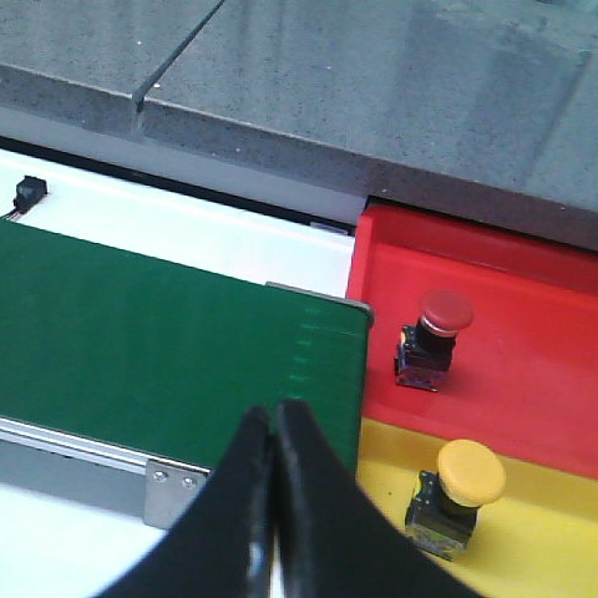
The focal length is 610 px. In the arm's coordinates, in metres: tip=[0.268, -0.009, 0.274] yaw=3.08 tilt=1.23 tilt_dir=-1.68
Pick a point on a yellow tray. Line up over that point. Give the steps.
Yellow tray: at (566, 535)
Spot straight below the gripper: below the image
Gap right in the image ~ 0.222 m
Gap up in the image ~ 0.134 m
Image right, in the arm's axes = (cos(yaw), sin(yaw)) = (cos(3.08), sin(3.08)) = (-0.998, 0.062)
Image up, in the arm's axes = (-sin(yaw), cos(yaw)) = (-0.062, -0.998)
Move = gap right * image right + gap up * image up = 0.222 * (-0.998, 0.062) + 0.134 * (-0.062, -0.998) = (-0.230, -0.120) m
New position = tip + move = (0.268, -0.009) + (-0.230, -0.120) = (0.038, -0.129) m
Distance to move = sqrt((-0.230)**2 + (-0.120)**2) = 0.259 m
Lined up to begin with (within 0.02 m)? 0.259 >= 0.02, so no
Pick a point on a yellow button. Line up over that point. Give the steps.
Yellow button: at (471, 472)
Spot straight below the gripper: below the image
Gap right in the image ~ 0.131 m
Gap up in the image ~ 0.124 m
Image right, in the arm's axes = (cos(yaw), sin(yaw)) = (cos(3.08), sin(3.08)) = (-0.998, 0.062)
Image up, in the arm's axes = (-sin(yaw), cos(yaw)) = (-0.062, -0.998)
Move = gap right * image right + gap up * image up = 0.131 * (-0.998, 0.062) + 0.124 * (-0.062, -0.998) = (-0.138, -0.116) m
New position = tip + move = (0.268, -0.009) + (-0.138, -0.116) = (0.130, -0.125) m
Distance to move = sqrt((-0.138)**2 + (-0.116)**2) = 0.180 m
Lined up to begin with (within 0.02 m)? 0.180 >= 0.02, so no
